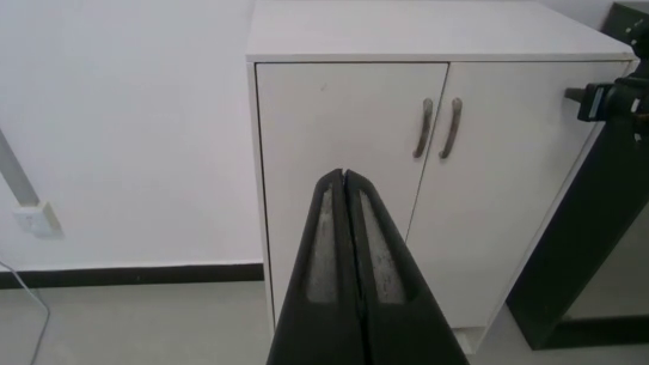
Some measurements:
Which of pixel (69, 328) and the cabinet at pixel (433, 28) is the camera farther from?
Pixel (69, 328) is deeper.
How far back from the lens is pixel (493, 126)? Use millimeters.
It's 509 millimeters away.
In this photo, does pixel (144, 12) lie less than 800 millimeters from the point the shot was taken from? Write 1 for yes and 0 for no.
1
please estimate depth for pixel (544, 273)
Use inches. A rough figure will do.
33 inches, roughly.
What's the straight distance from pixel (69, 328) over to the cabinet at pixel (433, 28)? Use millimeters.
approx 984 millimeters
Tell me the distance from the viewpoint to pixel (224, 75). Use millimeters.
It's roughly 688 millimeters from the lens.
